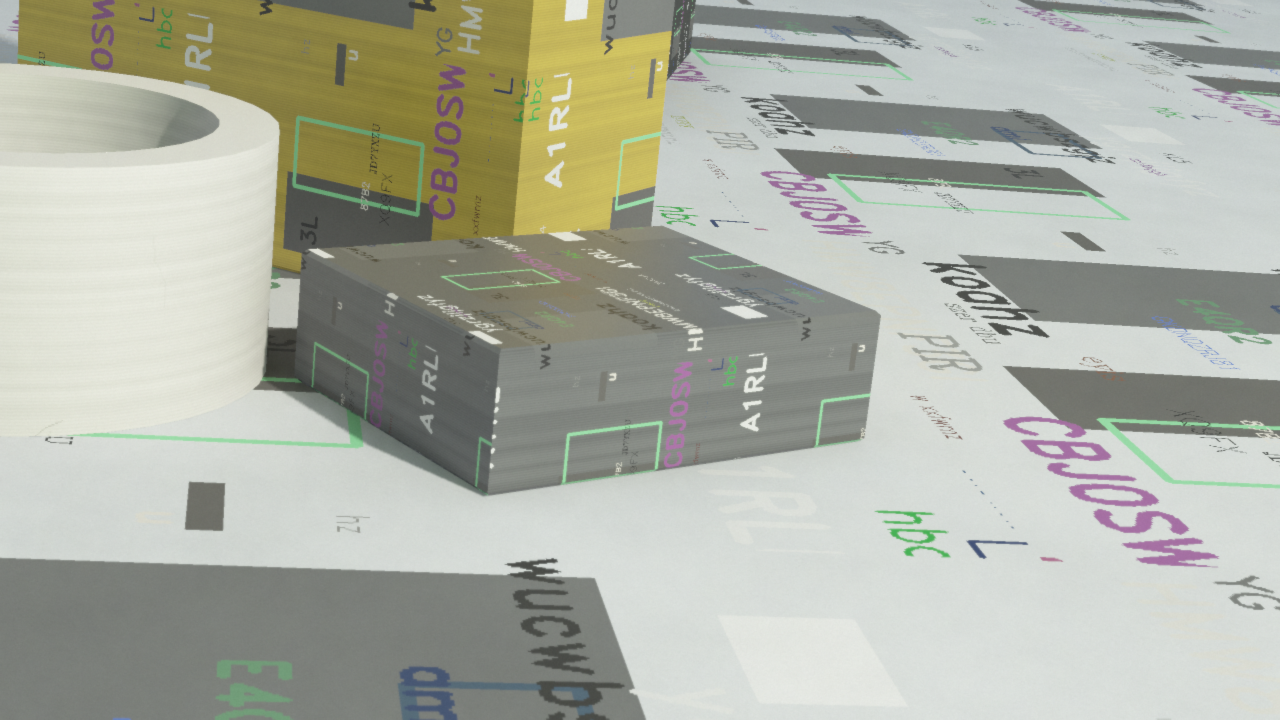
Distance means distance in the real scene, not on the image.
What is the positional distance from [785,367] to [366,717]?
14.3 cm

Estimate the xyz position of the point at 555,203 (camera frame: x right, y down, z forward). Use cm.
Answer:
(-1.9, -3.5, 49.9)

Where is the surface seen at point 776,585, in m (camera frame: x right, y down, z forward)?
(0.022, 0.036, 0.363)

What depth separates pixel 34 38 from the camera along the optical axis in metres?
0.54

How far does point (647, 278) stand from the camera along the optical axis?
43.8 centimetres

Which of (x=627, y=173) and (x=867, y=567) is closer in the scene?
(x=867, y=567)

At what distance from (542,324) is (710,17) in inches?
25.22

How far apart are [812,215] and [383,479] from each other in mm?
268

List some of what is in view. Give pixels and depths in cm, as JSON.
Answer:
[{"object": "box", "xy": [581, 353], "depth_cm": 39.1}]

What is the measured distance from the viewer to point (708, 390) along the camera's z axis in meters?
0.41

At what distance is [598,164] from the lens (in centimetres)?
51.2

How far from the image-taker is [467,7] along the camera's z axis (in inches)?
18.92

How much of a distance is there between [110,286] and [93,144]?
8.1cm

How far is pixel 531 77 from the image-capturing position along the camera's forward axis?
478 millimetres

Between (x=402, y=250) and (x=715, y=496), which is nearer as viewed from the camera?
(x=715, y=496)

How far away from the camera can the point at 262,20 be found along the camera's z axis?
0.51m

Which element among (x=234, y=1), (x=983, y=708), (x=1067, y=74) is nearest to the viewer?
(x=983, y=708)

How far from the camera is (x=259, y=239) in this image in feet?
1.39
